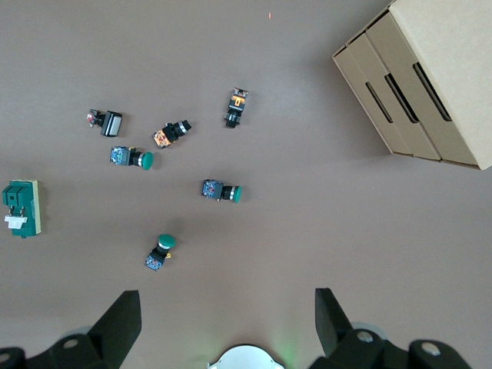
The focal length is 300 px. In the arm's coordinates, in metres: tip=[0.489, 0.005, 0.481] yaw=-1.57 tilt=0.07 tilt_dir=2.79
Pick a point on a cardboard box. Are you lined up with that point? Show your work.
Cardboard box: pixel (423, 51)
Where the gripper would land: (245, 173)
Error right in the picture ≈ 0.224 m
Error up in the picture ≈ 0.183 m
Picture right, in the arm's axes = (cos(yaw), sin(yaw)) = (cos(-1.57), sin(-1.57)) = (0.001, -1.000)
Picture up, in the arm's axes = (-sin(yaw), cos(yaw)) = (1.000, 0.001)
Move = error right * picture right + error up * picture up = 0.224 * (0.001, -1.000) + 0.183 * (1.000, 0.001) = (0.183, -0.224) m
New position = tip + move = (0.489, 0.005) + (0.183, -0.224) = (0.672, -0.219) m
Length of the move = sqrt(0.183^2 + (-0.224)^2) = 0.289 m
Lined up (within 0.02 m)? 0.289 >= 0.02, so no
